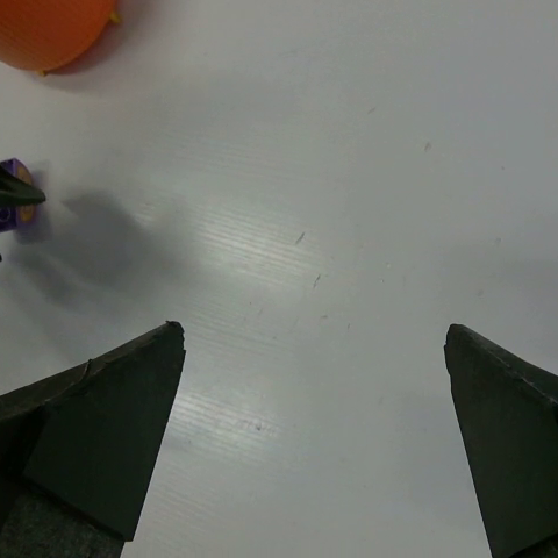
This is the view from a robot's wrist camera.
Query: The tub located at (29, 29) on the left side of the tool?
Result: Yes.
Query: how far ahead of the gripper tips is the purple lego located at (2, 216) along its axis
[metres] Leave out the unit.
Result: 0.201
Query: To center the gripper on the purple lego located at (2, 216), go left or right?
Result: left
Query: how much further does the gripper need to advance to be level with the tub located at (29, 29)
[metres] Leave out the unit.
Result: 0.291
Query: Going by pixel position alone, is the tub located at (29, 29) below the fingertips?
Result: No.
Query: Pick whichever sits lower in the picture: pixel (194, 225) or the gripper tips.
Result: The gripper tips.
